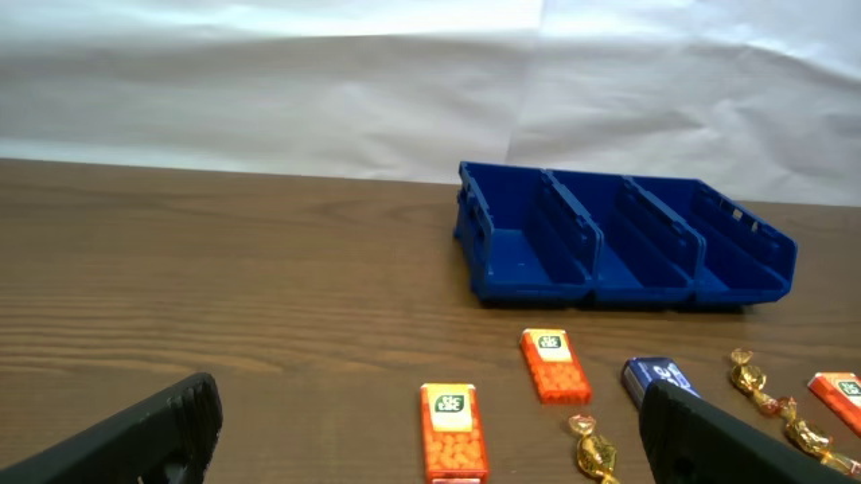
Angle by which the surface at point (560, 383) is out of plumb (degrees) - 77 degrees
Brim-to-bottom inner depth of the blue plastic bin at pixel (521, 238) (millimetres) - 80 millimetres
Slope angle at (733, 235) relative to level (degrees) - 88 degrees
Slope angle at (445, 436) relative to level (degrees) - 6 degrees
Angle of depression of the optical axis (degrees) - 31 degrees
